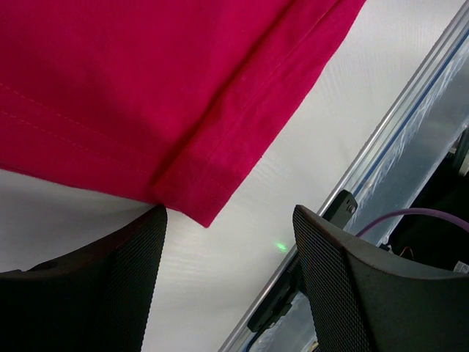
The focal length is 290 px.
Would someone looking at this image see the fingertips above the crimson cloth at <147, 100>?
no
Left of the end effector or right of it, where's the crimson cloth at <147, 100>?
left
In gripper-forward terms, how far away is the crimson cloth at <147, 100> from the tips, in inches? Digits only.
0.6
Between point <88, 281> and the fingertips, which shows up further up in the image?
the fingertips
